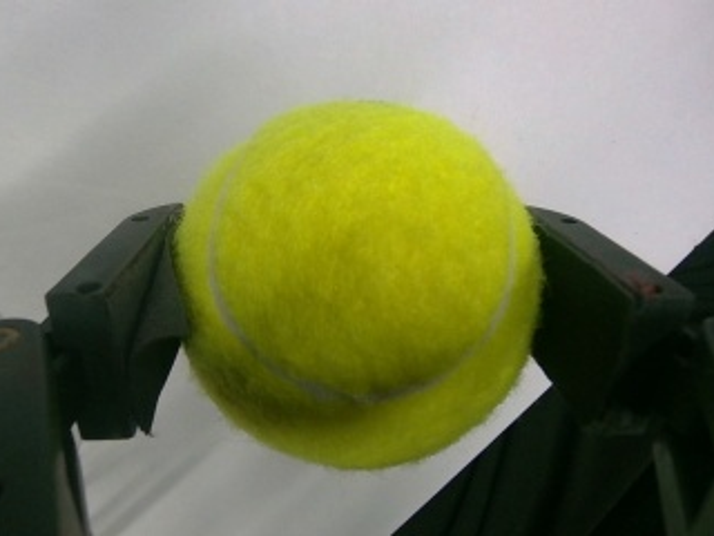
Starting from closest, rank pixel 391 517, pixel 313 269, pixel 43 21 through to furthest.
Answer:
1. pixel 313 269
2. pixel 43 21
3. pixel 391 517

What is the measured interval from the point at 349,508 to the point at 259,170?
180mm

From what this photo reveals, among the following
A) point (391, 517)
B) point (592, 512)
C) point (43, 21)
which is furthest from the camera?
point (592, 512)

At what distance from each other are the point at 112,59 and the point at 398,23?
0.098 m

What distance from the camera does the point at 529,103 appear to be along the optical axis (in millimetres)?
199

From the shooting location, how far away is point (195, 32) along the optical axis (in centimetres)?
15.3

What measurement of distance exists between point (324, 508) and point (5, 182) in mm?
169

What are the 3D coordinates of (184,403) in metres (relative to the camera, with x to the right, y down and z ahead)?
(-0.063, 0.049, 0.173)

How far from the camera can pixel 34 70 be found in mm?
140

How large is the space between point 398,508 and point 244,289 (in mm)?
184

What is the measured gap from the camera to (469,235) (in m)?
0.067

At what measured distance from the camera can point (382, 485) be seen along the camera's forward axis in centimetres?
20.9

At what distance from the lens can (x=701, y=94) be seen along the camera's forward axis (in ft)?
0.747

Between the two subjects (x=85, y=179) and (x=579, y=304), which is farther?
(x=85, y=179)

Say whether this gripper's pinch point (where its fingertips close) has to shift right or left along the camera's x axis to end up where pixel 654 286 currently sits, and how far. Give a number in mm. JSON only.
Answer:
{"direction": "right", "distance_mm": 43}

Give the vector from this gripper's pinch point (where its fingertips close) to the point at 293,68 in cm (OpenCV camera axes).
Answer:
(-2.0, -6.4, 5.8)

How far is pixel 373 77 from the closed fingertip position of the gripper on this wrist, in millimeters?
94

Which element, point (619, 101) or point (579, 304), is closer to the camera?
point (579, 304)

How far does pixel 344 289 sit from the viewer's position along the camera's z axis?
0.205 ft

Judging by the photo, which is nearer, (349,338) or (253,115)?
(349,338)

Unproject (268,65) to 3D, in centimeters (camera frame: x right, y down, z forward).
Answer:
(-3.0, -6.9, 16.3)

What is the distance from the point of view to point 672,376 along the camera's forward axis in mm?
71

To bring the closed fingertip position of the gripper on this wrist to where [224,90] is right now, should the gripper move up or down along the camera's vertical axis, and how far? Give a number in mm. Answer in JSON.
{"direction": "up", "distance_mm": 55}

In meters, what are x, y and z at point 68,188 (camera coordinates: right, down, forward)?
(-0.092, -0.025, 0.148)

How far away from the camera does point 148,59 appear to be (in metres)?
0.150
